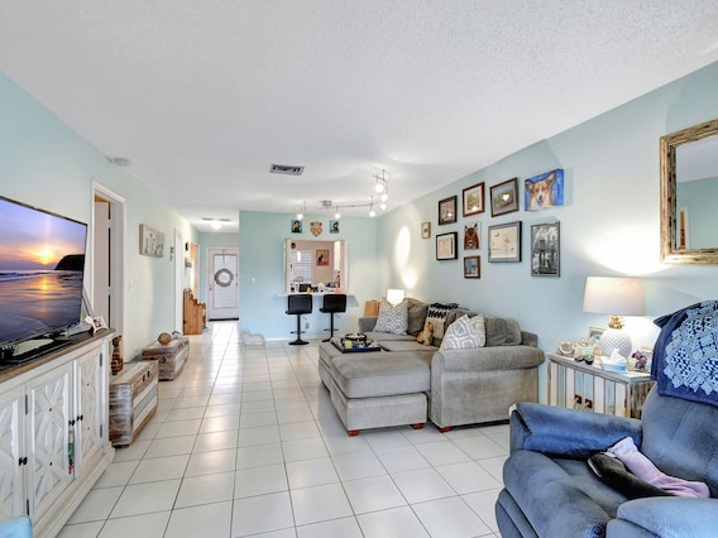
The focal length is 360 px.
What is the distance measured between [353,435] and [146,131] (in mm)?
2991

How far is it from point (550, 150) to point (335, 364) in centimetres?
266

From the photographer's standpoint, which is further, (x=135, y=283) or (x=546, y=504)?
(x=135, y=283)

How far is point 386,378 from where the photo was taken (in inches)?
118

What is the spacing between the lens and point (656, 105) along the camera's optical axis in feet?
7.41

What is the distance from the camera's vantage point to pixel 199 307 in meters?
7.70

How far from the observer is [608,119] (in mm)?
2566

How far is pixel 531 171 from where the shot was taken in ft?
10.8

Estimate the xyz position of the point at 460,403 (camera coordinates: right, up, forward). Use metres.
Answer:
(0.85, -1.12, 2.99)

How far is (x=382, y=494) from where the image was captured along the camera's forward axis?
2.15 metres

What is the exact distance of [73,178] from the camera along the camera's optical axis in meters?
2.83

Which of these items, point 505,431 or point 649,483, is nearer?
point 649,483

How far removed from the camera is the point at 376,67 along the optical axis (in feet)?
6.51

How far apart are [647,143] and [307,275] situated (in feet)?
23.7

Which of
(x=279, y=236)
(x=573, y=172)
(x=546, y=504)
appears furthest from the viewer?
(x=279, y=236)

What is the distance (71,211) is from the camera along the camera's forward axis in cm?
277

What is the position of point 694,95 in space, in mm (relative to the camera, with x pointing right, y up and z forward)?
(1925, 997, 2071)

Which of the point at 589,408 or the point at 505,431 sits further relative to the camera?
the point at 505,431

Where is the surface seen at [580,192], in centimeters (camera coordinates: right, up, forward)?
(173, 60, 281)

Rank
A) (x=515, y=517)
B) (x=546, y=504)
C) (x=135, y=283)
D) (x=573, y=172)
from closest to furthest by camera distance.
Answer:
(x=546, y=504)
(x=515, y=517)
(x=573, y=172)
(x=135, y=283)

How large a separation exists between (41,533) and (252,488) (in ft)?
3.26

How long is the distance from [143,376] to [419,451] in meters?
2.35

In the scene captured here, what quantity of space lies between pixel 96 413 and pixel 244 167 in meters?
2.61
